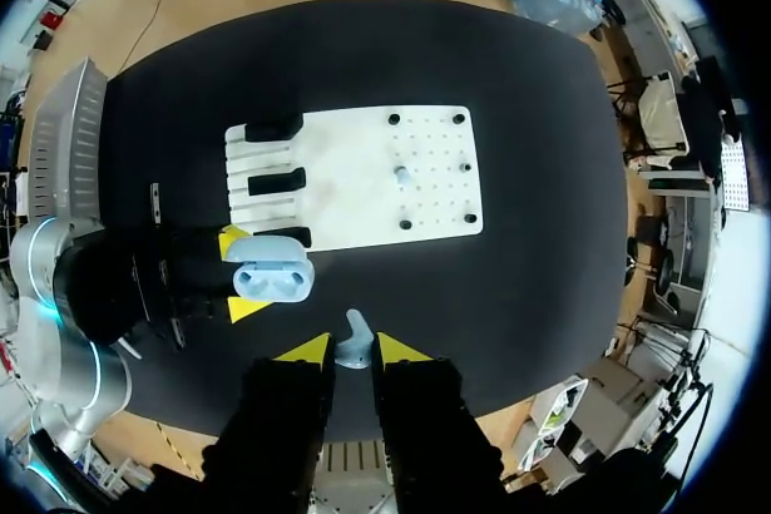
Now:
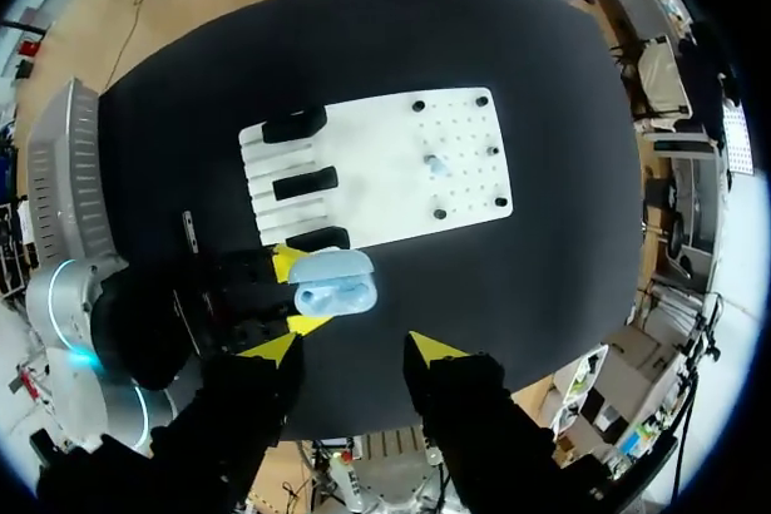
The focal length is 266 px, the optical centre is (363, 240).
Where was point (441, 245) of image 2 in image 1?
[405, 255]
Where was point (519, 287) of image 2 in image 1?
[486, 307]
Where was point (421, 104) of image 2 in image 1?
[397, 118]
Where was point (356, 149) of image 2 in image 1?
[329, 155]
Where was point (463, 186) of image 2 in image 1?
[432, 199]
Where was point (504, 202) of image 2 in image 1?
[474, 219]
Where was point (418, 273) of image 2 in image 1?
[380, 282]
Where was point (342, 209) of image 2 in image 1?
[309, 210]
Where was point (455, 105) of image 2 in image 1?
[432, 121]
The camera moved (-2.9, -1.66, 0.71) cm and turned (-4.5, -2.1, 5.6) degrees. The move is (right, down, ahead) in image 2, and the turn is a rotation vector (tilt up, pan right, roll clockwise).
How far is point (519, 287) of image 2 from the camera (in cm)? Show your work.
Same point in image 1: (486, 307)
Lens distortion: too large to triangulate
Estimated depth ≈ 31.7 cm
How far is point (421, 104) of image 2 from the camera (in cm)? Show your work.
Same point in image 1: (397, 118)
Lens distortion: too large to triangulate
Estimated depth ≈ 24.8 cm
